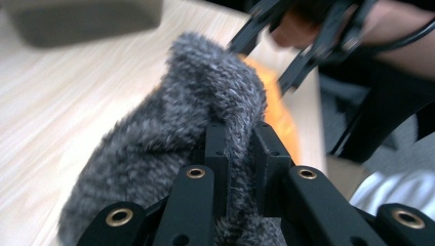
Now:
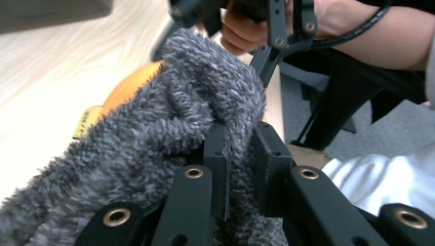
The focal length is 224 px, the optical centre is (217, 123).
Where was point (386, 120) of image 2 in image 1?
[433, 137]
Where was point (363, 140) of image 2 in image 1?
[406, 159]
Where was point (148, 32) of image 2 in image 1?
hidden
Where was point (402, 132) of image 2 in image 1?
out of view
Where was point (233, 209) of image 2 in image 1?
moved
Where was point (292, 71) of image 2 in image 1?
[327, 82]
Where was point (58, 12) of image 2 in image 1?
[117, 26]
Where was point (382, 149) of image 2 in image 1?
[429, 168]
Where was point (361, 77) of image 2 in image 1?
[407, 88]
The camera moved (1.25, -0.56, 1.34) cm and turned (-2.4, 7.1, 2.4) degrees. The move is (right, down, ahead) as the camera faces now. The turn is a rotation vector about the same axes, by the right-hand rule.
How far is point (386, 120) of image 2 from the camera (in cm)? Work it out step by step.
In image 1: (433, 137)
Lens distortion: small
With the camera's turn undone = (433, 137) rotated by (2.4, -7.1, -2.4) degrees = (385, 119)
Disparity in x = 385 - 386 = -1 px, too small to triangulate
Depth ≈ 154.2 cm
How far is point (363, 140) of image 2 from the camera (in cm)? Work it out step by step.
In image 1: (406, 159)
Lens distortion: small
With the camera's turn undone = (406, 159) rotated by (2.4, -7.1, -2.4) degrees = (363, 140)
Disparity in x = 363 - 363 = 0 px, too small to triangulate
Depth ≈ 134.3 cm
